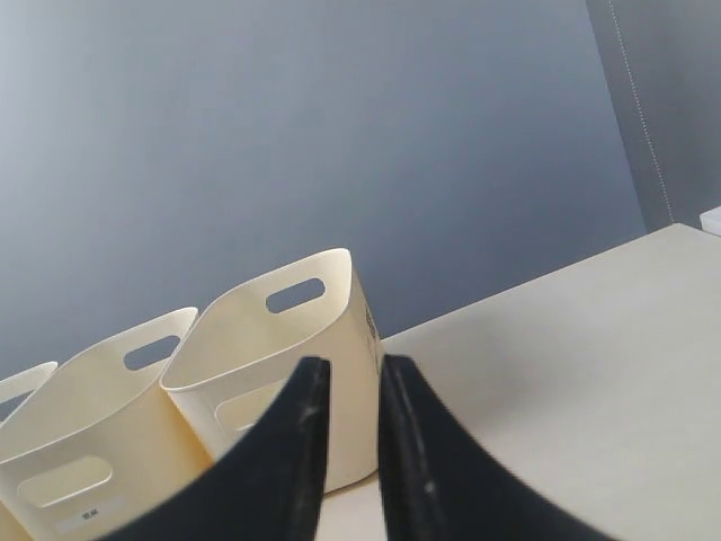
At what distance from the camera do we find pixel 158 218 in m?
0.974

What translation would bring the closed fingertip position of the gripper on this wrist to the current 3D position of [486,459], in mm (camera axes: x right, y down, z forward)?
(19, -2, -41)

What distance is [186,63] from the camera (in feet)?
2.979

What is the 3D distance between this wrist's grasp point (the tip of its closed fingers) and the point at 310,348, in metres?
0.306

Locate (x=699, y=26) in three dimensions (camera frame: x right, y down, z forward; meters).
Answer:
(0.573, -0.375, 0.944)

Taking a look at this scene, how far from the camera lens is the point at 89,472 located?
467mm

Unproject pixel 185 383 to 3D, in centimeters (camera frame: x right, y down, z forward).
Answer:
(-15.9, 12.4, 51.1)

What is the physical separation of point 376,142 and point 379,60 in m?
0.134

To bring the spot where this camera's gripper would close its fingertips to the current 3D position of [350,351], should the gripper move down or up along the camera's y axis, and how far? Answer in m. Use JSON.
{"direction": "down", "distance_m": 0.052}

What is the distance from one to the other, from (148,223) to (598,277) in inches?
28.73

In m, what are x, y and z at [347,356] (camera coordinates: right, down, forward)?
(-0.009, 0.088, 0.452)

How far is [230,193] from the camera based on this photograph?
38.14 inches

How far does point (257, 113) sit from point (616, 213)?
0.675m

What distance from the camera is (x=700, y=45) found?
953 millimetres

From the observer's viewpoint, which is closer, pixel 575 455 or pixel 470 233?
pixel 575 455

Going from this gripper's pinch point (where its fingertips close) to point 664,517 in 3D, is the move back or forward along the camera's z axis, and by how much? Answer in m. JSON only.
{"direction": "forward", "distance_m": 0.218}

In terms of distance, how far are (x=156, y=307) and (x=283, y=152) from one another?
369 millimetres

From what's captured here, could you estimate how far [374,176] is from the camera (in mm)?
975

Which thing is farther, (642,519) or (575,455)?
(575,455)

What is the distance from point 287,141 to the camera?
95.1cm

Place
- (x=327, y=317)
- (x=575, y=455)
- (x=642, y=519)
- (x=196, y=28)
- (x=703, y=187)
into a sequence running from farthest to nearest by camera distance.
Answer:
(x=703, y=187) > (x=196, y=28) > (x=327, y=317) > (x=575, y=455) > (x=642, y=519)

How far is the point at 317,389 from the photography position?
3.89 inches

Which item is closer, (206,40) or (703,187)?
(206,40)

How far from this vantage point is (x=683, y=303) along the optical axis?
1.748ft

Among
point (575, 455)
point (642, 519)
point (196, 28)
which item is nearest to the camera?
point (642, 519)

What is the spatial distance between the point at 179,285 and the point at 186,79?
1.180 feet

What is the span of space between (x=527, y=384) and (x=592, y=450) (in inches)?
4.07
